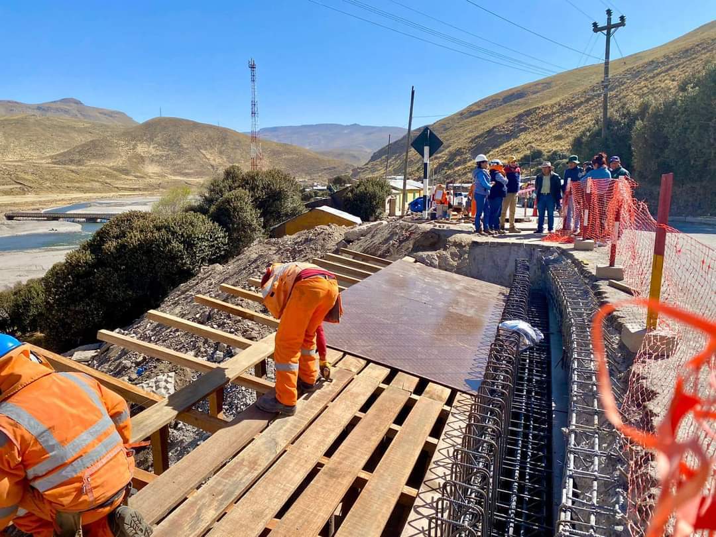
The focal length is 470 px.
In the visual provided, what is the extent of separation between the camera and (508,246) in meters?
9.05

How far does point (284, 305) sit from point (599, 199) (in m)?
8.02

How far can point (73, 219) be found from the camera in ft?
142

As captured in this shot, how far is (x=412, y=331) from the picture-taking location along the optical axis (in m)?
5.27

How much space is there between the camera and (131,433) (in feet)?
9.30

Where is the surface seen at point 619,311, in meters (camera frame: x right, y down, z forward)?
(2.88, 0.47, 5.13)

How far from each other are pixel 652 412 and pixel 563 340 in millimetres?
2815

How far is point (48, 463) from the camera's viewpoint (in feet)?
6.58

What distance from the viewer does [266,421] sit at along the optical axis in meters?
3.42

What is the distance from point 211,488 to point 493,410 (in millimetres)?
2263

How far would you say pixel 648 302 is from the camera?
1234 mm

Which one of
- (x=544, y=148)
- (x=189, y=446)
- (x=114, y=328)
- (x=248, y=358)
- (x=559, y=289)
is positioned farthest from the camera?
(x=544, y=148)

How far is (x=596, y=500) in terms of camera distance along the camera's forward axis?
2916 mm

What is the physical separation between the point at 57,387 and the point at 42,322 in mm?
13998

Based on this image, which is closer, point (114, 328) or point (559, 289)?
point (559, 289)

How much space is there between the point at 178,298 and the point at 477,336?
29.8 feet

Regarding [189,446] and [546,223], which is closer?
[189,446]

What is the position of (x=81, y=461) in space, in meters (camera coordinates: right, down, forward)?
(-1.24, 0.87, 2.10)

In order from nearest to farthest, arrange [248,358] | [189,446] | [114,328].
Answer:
[248,358]
[189,446]
[114,328]

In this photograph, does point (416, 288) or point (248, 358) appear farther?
point (416, 288)

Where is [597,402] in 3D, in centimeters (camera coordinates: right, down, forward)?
(194, 109, 377)

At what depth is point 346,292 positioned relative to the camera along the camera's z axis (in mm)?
6328

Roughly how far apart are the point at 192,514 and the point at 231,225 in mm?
15626
